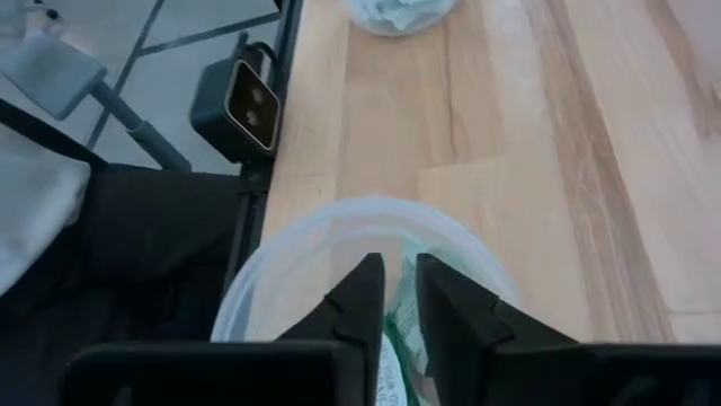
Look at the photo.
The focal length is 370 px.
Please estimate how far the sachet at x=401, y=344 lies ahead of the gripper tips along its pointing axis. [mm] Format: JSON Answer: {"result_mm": 22}
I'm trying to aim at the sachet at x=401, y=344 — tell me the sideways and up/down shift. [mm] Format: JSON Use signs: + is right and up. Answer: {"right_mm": 5, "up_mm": -47}
